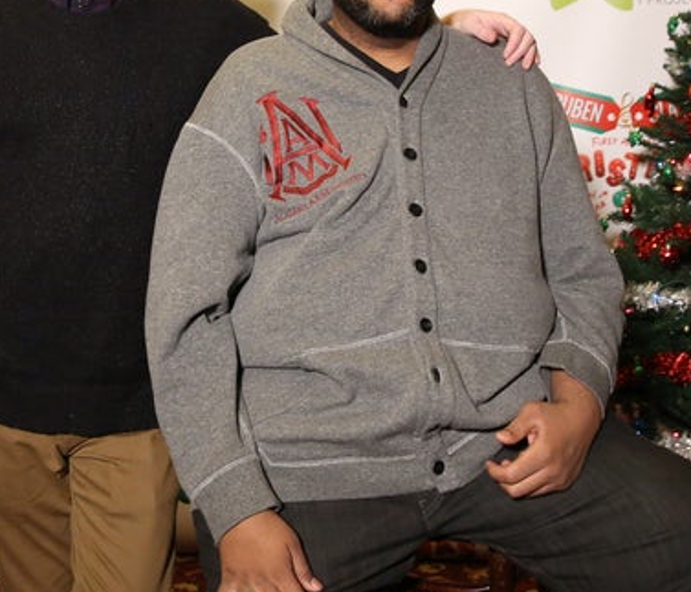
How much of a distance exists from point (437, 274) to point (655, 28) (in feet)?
5.87

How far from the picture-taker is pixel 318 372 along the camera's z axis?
2021 mm

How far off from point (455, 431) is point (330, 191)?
0.42m

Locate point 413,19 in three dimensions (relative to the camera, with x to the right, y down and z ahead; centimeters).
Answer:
(11, -45, 214)

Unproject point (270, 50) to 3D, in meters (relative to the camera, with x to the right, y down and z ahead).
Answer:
(-0.12, -0.40, 2.13)

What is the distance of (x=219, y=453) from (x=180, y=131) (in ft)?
1.92

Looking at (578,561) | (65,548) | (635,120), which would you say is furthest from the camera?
(635,120)

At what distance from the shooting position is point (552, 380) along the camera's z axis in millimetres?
2150

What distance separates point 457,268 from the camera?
2.04m

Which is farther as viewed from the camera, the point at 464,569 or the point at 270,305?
the point at 464,569

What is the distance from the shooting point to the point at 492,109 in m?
2.16

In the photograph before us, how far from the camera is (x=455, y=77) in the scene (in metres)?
2.18

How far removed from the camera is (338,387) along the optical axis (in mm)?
2002

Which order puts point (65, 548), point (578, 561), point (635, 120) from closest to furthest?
point (578, 561) < point (65, 548) < point (635, 120)

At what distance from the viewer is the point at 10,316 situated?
2201mm

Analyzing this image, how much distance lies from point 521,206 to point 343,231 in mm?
304

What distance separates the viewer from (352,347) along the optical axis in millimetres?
1999

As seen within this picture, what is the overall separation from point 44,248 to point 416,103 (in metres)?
0.65

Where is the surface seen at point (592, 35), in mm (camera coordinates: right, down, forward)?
(671, -706, 3551)

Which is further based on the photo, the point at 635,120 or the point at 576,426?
the point at 635,120

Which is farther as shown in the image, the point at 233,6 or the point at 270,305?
the point at 233,6

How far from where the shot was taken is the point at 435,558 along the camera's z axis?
2.49m

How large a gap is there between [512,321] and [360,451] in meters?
0.31
